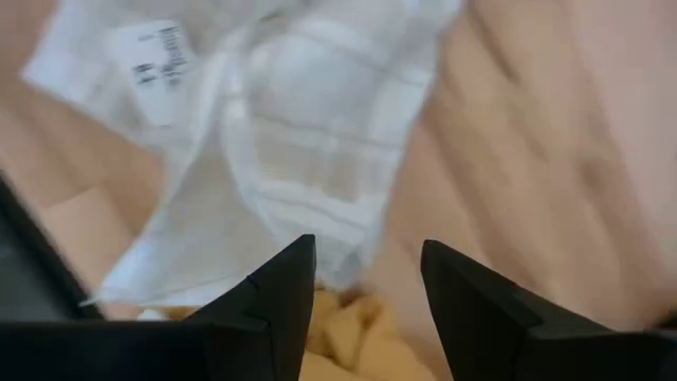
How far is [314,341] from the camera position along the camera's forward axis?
0.204 metres

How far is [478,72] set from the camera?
22.9 cm

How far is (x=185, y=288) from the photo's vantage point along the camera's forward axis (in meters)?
0.206

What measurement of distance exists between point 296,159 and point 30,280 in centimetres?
16.7

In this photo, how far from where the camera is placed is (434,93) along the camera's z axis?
8.84 inches

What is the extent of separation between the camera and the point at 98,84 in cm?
19.1

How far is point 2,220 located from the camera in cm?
18.9

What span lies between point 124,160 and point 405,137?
17.1 cm

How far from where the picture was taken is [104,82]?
0.192 meters

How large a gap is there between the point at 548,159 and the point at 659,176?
0.096 metres

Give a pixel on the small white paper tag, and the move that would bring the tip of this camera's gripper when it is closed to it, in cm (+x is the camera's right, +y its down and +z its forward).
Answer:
(161,60), offset (-11.3, -9.4, 8.7)

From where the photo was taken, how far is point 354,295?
0.226 m

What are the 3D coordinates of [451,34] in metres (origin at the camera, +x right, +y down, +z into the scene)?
(0.074, -0.103, 0.223)

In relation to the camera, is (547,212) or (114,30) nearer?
(114,30)

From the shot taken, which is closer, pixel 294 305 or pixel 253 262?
pixel 294 305

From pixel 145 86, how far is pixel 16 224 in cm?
10.6

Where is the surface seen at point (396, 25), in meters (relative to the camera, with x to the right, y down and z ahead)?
(0.036, -0.106, 0.217)

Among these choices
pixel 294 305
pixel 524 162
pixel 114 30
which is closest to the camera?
pixel 294 305
